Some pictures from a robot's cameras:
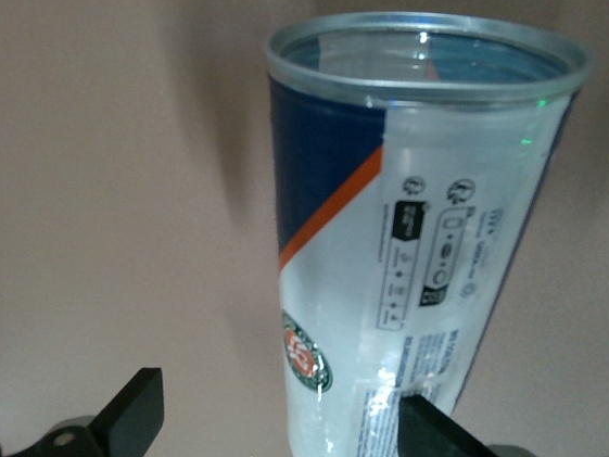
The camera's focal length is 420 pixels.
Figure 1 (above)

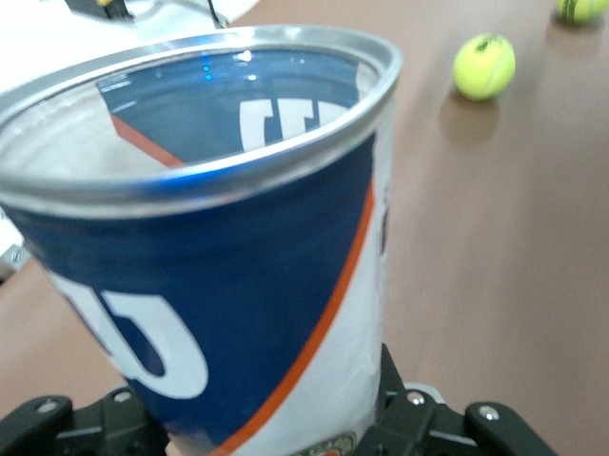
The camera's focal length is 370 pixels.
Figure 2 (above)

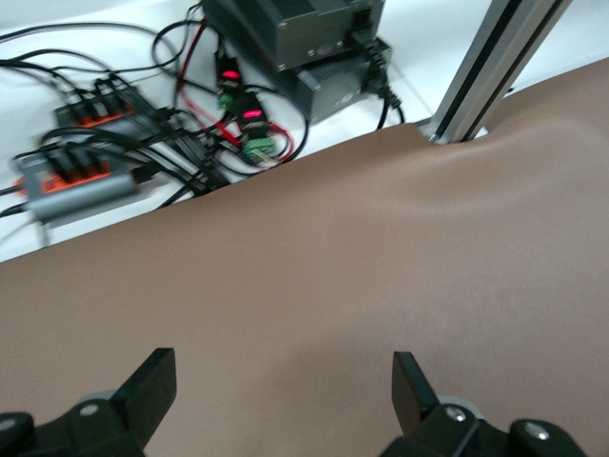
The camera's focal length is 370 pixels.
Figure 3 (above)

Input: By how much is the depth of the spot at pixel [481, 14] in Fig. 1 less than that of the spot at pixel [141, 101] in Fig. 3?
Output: 10.5 inches.
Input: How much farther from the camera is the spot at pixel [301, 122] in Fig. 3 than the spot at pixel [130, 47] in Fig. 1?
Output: 11.0 inches.
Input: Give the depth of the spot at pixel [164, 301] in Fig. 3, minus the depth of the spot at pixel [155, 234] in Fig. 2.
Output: 10.1 inches.
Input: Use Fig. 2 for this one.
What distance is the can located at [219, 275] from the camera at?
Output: Approximately 2.8 inches.
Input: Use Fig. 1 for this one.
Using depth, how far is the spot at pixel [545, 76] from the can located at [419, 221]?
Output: Approximately 2.8 inches.
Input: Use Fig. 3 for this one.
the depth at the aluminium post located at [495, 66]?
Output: Approximately 12.6 inches.
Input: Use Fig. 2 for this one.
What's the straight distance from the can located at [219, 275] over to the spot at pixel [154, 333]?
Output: Approximately 0.8 inches.
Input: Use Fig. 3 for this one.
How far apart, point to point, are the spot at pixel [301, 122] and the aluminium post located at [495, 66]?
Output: Approximately 8.2 inches.
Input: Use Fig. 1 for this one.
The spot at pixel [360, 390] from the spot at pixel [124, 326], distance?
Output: Approximately 7.5 inches.
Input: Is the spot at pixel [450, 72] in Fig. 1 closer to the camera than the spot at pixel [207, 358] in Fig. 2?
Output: No.
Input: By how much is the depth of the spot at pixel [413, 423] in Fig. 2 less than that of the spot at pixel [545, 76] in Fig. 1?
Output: 0.9 inches.
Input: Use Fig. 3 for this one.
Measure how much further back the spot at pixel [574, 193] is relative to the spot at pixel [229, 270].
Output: Approximately 2.6 inches.
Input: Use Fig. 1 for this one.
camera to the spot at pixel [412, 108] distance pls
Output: Approximately 3.0 inches.
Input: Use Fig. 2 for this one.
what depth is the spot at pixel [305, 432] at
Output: Approximately 4.0 inches.
